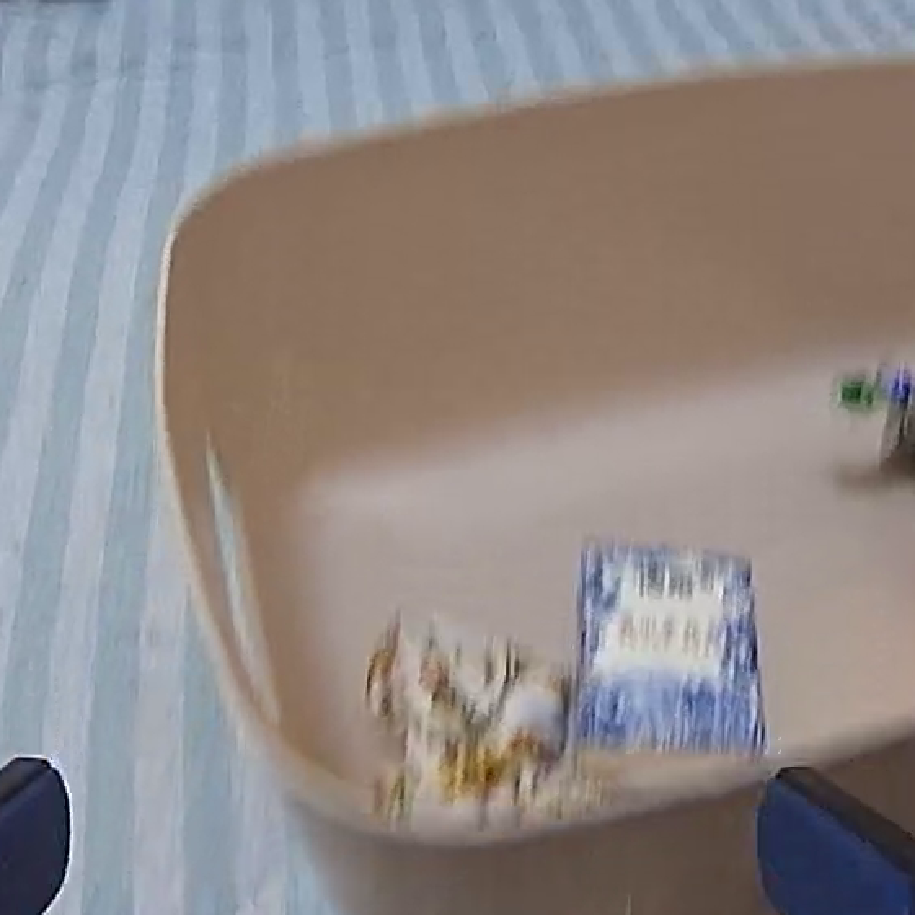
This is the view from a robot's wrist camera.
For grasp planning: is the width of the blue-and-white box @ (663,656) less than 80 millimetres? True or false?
true
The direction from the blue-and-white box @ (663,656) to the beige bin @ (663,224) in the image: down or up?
up
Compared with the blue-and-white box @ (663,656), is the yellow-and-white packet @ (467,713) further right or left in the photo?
left
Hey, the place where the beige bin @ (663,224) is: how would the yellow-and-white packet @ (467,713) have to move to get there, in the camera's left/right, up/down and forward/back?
right 57 millimetres, up 129 millimetres, forward 45 millimetres
